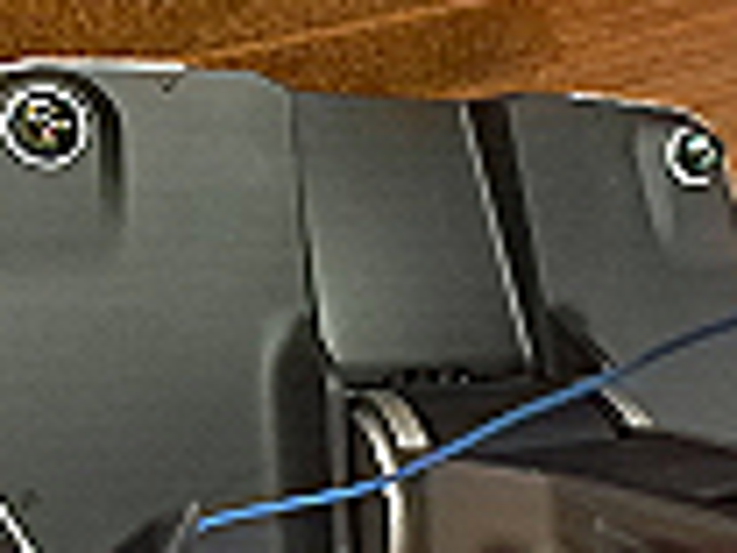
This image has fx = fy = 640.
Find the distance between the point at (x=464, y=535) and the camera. 31.1 centimeters
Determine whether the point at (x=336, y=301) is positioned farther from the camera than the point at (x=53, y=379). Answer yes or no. yes
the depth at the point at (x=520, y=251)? 53.5 centimeters
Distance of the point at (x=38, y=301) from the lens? 37.2 centimeters
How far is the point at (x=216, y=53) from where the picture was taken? 74.1 centimeters
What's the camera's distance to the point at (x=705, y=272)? 58.9 centimeters
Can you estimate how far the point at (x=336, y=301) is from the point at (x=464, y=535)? 20.6 centimeters
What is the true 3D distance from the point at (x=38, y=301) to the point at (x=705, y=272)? 53.2 centimeters
